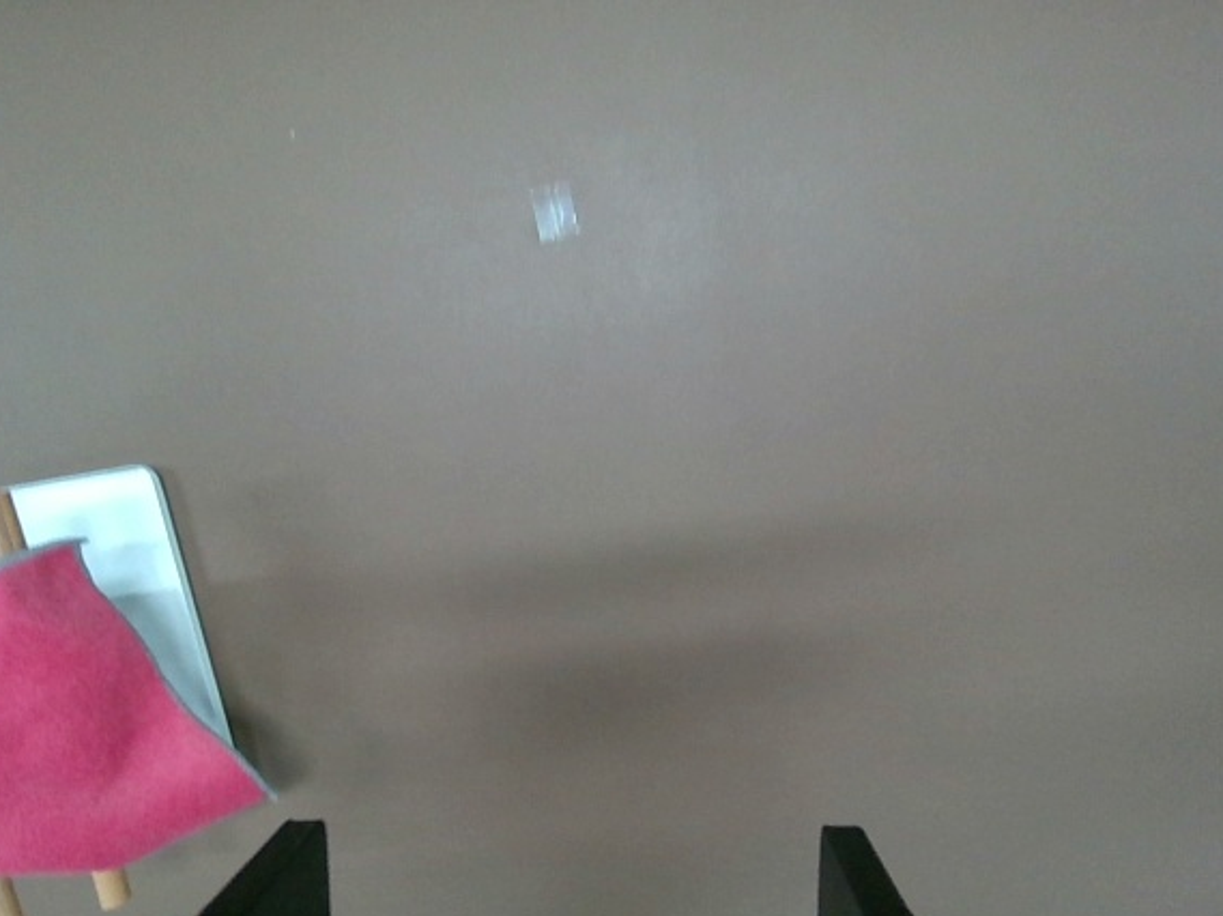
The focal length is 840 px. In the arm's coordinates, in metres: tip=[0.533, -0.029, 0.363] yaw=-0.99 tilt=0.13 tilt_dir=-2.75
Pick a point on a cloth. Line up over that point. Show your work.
Cloth: at (76, 764)
Where the gripper would land: (627, 496)
Error right in the picture ≈ -0.301 m
Error up in the picture ≈ -0.122 m
Picture right, in the arm's axes = (cos(yaw), sin(yaw)) = (cos(-0.99), sin(-0.99)) = (0.549, -0.836)
Picture up, in the arm's axes = (-sin(yaw), cos(yaw)) = (0.836, 0.549)
Move = error right · picture right + error up · picture up = -0.301 · (0.549, -0.836) + (-0.122) · (0.836, 0.549) = (-0.267, 0.185) m
Target = tip + move = (0.533, -0.029) + (-0.267, 0.185) = (0.266, 0.156) m
Distance to move = √((-0.267)² + 0.185²) = 0.325 m
Lined up already (within 0.02 m)? 0.325 ≥ 0.02, so no
